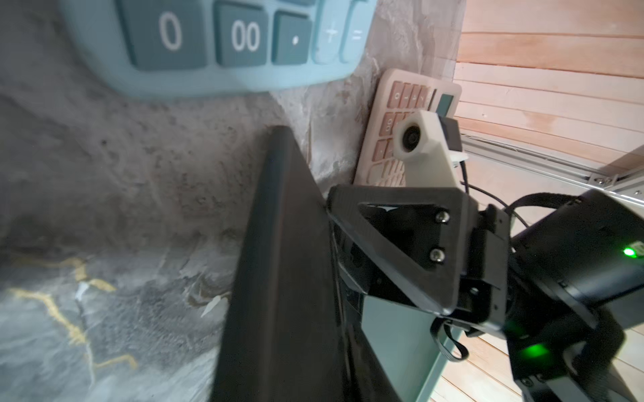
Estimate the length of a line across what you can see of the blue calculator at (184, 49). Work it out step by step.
Actual size ≈ 9.8 cm
Edge pixels: (77, 49), (363, 49)
Size in the image = 363 - 77 = 286 px
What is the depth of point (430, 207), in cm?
12.6
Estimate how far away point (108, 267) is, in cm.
7.4
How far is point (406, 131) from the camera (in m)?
0.181
